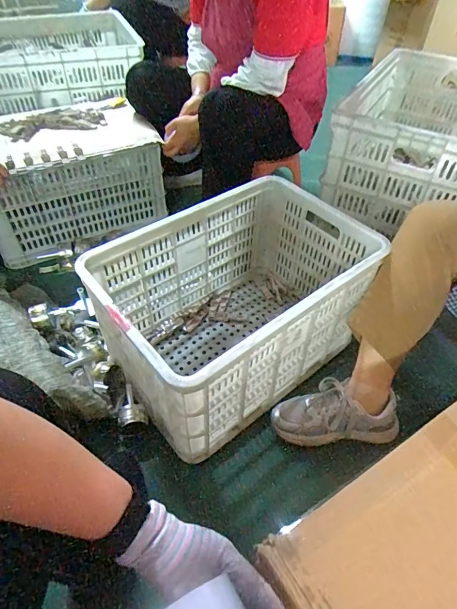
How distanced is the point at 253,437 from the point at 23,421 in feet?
1.855

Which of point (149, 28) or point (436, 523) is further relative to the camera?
point (149, 28)

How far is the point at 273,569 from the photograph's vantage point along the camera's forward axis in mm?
382

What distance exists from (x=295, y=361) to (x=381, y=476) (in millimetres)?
420

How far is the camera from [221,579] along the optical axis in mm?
348

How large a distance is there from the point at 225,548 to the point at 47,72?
1.773 metres

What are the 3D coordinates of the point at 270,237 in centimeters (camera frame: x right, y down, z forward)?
(12.0, -19.4, 113.3)

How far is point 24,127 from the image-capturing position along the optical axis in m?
1.198

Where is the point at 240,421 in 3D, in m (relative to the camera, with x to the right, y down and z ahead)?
(0.024, 0.245, 0.826)

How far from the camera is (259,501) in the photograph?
0.772 meters

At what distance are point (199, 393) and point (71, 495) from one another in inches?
12.77

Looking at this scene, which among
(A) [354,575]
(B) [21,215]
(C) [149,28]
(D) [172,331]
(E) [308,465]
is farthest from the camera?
(C) [149,28]

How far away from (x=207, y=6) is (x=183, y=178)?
1.636 ft

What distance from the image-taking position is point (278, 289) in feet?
3.711

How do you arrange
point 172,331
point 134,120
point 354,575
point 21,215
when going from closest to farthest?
point 354,575
point 172,331
point 21,215
point 134,120

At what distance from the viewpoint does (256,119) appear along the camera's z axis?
1.221 metres

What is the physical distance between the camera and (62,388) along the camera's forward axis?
0.755m

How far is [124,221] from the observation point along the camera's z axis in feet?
4.413

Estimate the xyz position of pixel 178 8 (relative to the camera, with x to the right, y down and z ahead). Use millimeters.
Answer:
(-275, -1632, 2168)

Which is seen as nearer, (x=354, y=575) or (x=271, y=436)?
(x=354, y=575)

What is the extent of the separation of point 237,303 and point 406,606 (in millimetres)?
793

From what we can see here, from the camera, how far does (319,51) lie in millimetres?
1089
